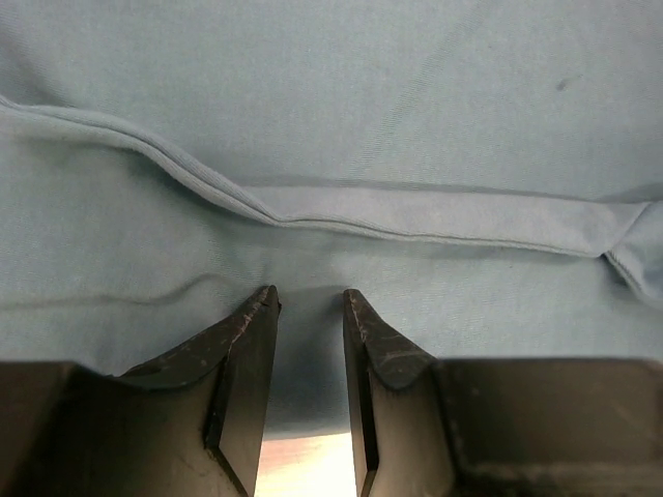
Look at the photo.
viewer distance to the spot at pixel 450,130 (m) = 0.154
farther-by the spot at pixel 525,206 vs the spot at pixel 230,461 (m) = 0.084
closer to viewer the spot at pixel 18,91 vs the spot at pixel 438,286 = spot at pixel 18,91
lens-to-spot at pixel 328,316 distance (m) = 0.155
